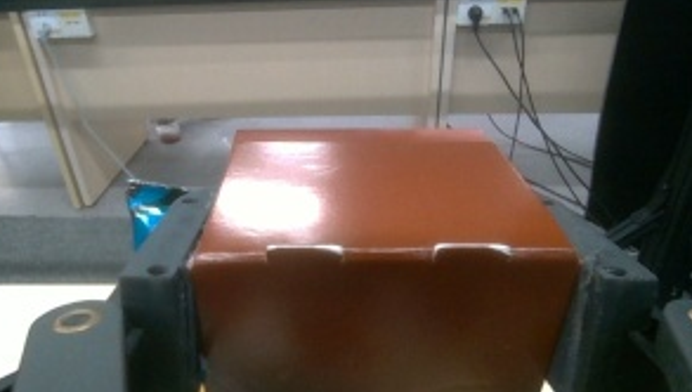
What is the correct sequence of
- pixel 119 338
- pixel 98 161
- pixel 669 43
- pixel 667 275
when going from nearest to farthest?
1. pixel 119 338
2. pixel 669 43
3. pixel 667 275
4. pixel 98 161

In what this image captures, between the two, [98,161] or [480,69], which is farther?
[98,161]

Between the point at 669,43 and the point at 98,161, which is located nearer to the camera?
the point at 669,43

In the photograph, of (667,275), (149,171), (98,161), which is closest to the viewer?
(667,275)

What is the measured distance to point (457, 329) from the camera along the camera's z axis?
0.075m

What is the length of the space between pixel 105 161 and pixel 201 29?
2.165 feet

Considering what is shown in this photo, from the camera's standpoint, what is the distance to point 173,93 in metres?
1.480

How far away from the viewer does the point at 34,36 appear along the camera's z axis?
1.367 m

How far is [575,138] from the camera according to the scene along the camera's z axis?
193.6cm

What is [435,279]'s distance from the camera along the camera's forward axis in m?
0.071

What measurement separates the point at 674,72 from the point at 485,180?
116.1 centimetres

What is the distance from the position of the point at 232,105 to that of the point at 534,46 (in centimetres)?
86.0

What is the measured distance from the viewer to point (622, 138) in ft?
3.804

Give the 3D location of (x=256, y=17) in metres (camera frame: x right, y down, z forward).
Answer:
(-0.243, -0.481, 1.364)

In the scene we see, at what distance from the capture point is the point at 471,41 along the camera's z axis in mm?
1412

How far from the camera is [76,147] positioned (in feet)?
5.187

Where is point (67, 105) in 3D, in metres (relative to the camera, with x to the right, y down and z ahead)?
(-0.841, -0.274, 1.491)

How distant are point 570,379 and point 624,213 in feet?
4.409

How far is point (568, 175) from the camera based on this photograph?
183.6cm

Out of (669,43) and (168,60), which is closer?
(669,43)

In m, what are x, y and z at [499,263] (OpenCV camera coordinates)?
(0.021, 0.009, 0.071)

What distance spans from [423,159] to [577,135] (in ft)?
6.621

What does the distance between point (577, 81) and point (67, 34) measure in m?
1.421
